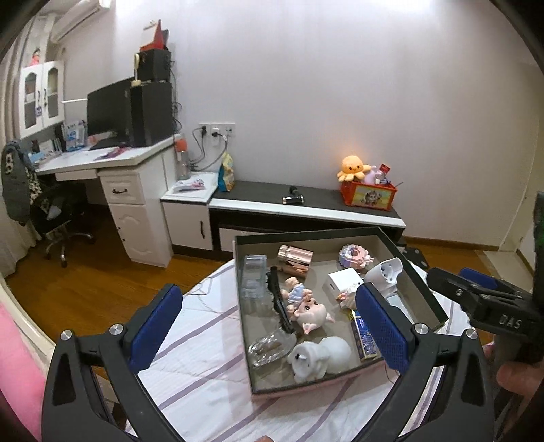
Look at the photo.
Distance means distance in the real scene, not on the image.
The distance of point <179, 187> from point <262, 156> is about 56 cm.
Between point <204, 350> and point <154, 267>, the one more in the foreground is point <204, 350>.
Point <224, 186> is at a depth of 123 cm.
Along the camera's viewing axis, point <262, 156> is 131 cm out.
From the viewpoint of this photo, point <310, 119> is 115 cm away.
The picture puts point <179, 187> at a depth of 118 cm.
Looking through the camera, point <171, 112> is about 109 cm away.
